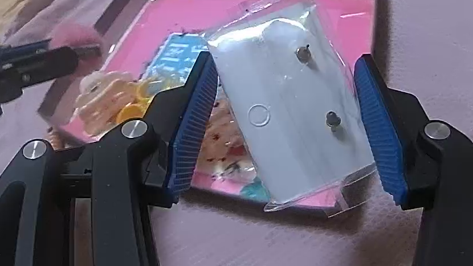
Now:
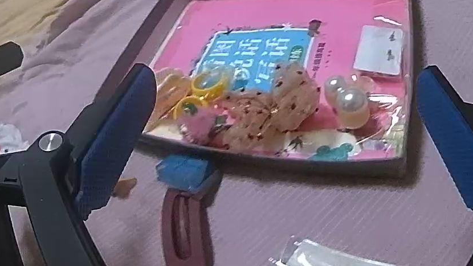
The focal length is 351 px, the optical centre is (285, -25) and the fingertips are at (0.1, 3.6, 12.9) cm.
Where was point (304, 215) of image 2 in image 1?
[234, 247]
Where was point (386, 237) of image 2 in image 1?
out of view
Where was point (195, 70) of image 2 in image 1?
[145, 75]
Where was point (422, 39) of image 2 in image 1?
[387, 59]
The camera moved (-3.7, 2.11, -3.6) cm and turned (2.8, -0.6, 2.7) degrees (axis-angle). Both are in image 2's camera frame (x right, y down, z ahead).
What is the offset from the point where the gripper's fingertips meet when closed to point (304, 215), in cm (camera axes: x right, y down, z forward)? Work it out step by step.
Match in image 1: (234, 247)
Lens distortion: too large to triangulate
Estimated depth: about 21.0 cm
Right of the camera: about 1.3 cm
Down from the camera: about 17.3 cm
Offset = (right, down, depth) - fingertips = (1.3, 17.3, 21.0) - (0.1, 3.6, 12.9) = (1.2, 13.7, 8.1) cm
Between the fingers? no
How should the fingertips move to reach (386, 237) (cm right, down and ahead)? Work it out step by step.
Match in image 1: out of view, so can't triangulate
Estimated depth: about 17.9 cm
Right of the camera: about 6.8 cm
Down from the camera: about 17.6 cm
Offset = (right, down, depth) - fingertips = (6.8, 17.6, 17.9) - (0.1, 3.6, 12.9) = (6.7, 14.0, 5.0) cm
Between the fingers? no
